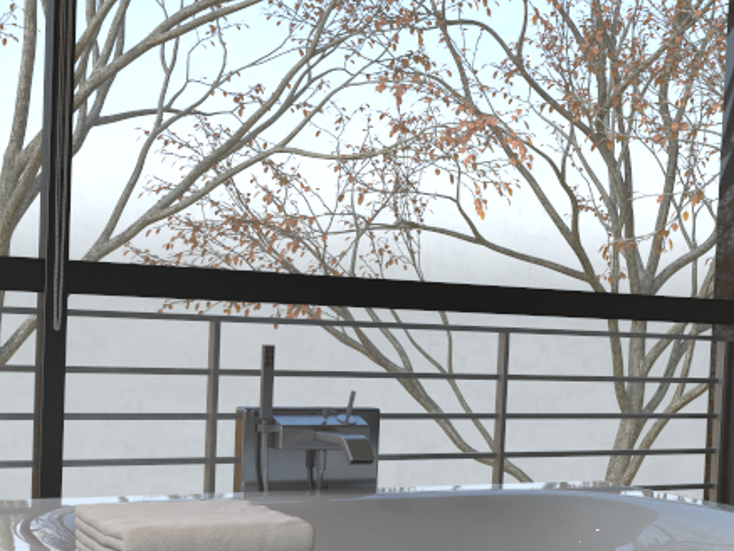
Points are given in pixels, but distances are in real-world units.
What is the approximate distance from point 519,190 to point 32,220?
7.19ft

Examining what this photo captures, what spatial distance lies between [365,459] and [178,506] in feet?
4.00

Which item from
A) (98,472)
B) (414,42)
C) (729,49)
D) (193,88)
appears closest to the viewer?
(98,472)

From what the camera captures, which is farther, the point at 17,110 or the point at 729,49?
the point at 17,110

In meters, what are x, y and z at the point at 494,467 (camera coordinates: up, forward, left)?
(-1.07, 8.24, -0.71)

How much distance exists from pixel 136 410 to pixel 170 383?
0.56 feet

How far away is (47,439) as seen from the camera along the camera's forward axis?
4.18 m

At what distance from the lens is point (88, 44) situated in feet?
55.0

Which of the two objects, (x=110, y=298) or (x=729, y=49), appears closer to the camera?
(x=110, y=298)

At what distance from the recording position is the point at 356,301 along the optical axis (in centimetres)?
466

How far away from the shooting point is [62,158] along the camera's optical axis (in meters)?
4.21

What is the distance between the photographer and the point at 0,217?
16666 millimetres

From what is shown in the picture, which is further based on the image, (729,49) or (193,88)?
(729,49)

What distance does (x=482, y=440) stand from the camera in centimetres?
654

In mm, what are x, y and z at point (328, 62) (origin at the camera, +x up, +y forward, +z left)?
(891, 6437, 154)

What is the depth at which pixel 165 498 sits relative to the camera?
3665 mm

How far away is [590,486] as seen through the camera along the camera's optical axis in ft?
13.8

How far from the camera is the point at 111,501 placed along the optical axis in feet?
11.7

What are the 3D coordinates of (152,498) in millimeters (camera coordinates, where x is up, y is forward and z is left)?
(-540, 3657, 516)

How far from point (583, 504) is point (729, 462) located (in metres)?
5.68

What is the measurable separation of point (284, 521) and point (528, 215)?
14.9 ft

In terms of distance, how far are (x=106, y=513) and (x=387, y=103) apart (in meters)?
4.22

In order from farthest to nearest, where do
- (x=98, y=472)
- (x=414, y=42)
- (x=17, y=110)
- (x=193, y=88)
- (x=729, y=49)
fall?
(x=17, y=110), (x=729, y=49), (x=414, y=42), (x=193, y=88), (x=98, y=472)
